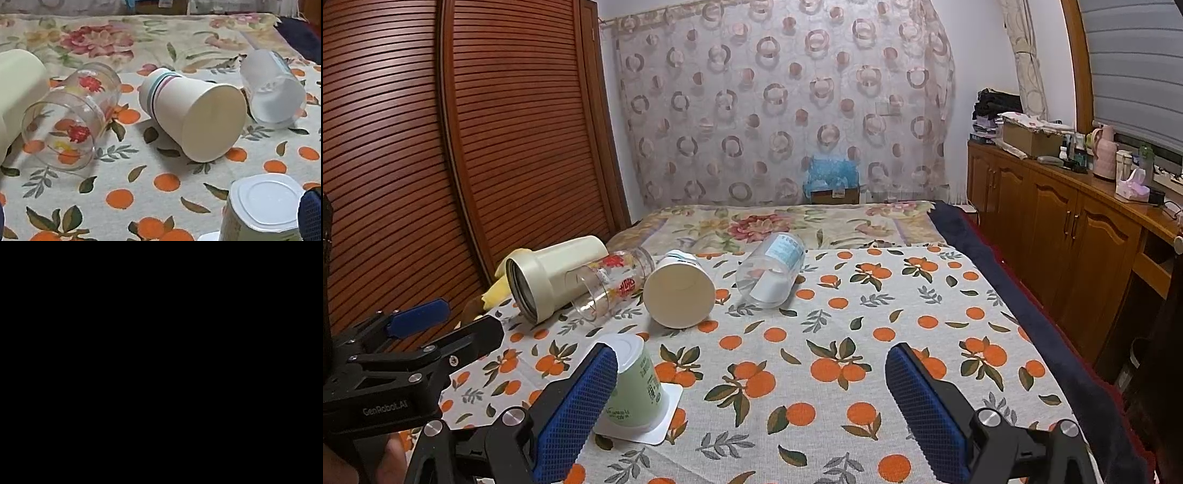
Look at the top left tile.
How far is it from the paper cup at (194, 110) over to the green cup at (262, 232)?
Answer:
~13.1 centimetres
Judging by the image, how wide do you think the paper cup at (194, 110) is?
Answer:
Maybe 6.1 centimetres.
Farther one, the green cup at (262, 232) or the paper cup at (194, 110)?
Answer:
The paper cup, I'd say.
Please tell me how long the paper cup at (194, 110) is.
Answer:
Probably 9.8 centimetres.
